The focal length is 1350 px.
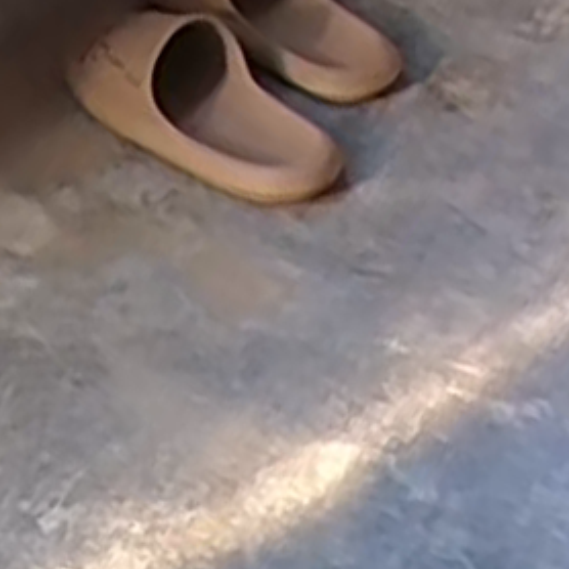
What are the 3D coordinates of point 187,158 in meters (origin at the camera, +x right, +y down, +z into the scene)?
(-0.076, -0.098, 1.045)

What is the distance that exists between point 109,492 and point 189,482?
1.96 inches

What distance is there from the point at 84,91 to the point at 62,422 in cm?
32.0

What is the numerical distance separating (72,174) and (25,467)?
28.3cm

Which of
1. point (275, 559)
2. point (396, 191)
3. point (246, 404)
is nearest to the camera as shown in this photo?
point (275, 559)

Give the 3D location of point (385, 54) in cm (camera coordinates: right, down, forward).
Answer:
(8.4, -19.0, 110.4)

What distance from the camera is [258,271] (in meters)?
0.976

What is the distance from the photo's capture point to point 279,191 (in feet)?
3.339

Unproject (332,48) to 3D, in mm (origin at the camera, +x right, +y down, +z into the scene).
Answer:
(41, -200, 1132)

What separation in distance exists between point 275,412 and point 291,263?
135mm

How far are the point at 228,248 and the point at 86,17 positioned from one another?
0.304m

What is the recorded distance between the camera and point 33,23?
1.137 m

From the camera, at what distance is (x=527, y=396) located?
89.9 centimetres

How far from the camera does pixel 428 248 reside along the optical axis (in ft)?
3.271

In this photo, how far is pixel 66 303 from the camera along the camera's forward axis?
95.0cm

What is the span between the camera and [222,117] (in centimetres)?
105.8

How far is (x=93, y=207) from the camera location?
1024mm

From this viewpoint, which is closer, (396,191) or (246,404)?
(246,404)

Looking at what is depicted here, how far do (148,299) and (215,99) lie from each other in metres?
0.195

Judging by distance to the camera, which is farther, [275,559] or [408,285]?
[408,285]

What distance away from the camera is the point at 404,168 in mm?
1051

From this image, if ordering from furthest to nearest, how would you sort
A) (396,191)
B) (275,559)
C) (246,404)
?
1. (396,191)
2. (246,404)
3. (275,559)
